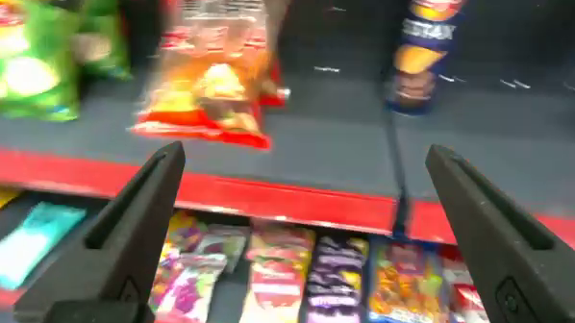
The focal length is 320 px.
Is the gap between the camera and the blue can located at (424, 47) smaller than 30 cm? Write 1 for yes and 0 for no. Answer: 0
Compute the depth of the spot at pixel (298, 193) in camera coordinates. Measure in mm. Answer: 345 mm
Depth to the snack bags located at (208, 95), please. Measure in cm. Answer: 39.3 cm
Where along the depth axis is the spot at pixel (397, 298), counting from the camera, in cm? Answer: 64.0 cm
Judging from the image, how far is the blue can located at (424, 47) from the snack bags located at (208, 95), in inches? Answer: 11.2 in
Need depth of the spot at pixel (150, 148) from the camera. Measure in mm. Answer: 399 mm
